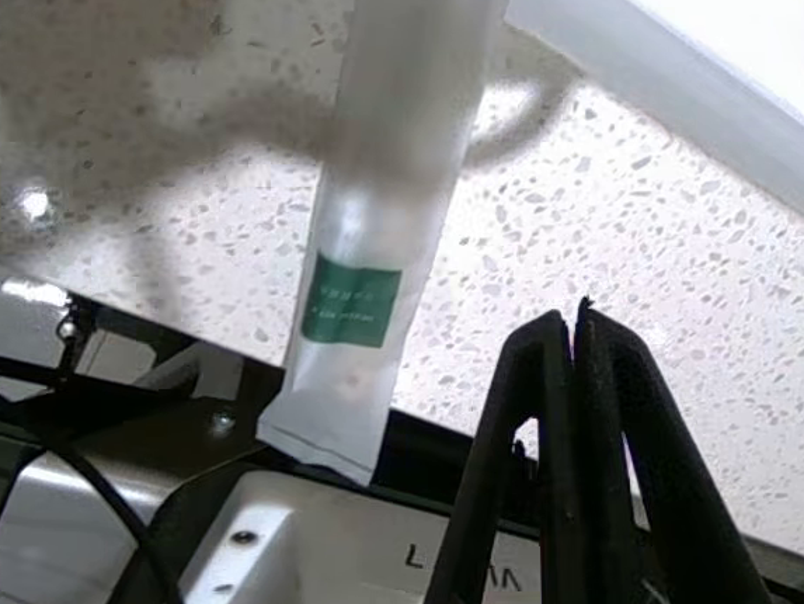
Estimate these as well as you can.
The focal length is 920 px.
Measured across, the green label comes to 2.5 centimetres.
